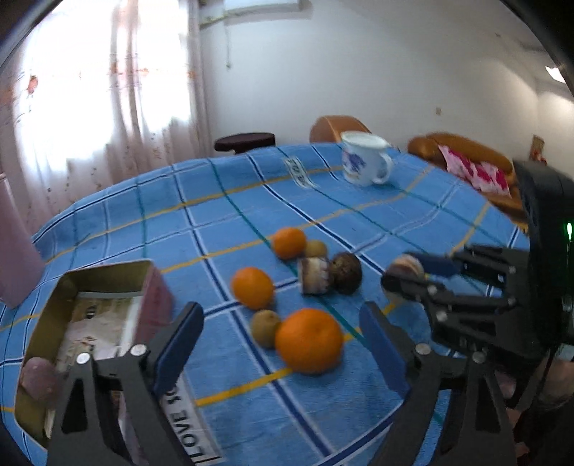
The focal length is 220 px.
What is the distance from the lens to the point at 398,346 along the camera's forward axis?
0.07 meters

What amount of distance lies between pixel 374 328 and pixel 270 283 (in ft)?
0.36

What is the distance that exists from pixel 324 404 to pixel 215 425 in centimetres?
7.6

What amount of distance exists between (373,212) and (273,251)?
182mm

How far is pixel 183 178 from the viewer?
36.5 centimetres

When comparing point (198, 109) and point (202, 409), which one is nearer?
point (202, 409)

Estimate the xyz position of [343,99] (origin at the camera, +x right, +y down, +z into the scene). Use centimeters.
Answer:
(69.4, -160.8, 196.2)

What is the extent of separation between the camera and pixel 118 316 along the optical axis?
17.4 cm

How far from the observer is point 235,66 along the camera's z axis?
1778 millimetres

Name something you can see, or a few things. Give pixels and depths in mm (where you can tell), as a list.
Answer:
- purple fruit (36, 373)
- dark stool (246, 140): 1867 mm
- pink tin (54, 323)
- small kiwi (315, 248): 231 mm
- dark round fruit (346, 272): 186 mm

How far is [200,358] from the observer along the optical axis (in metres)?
0.15

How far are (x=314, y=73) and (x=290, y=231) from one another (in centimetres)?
244.2

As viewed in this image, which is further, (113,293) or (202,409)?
(113,293)

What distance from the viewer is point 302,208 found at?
0.34m

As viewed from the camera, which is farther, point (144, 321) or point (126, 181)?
point (126, 181)

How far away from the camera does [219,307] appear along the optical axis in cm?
19.2

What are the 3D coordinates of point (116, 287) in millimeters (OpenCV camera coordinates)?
(-183, 47, 191)

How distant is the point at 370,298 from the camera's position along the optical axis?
19.2cm
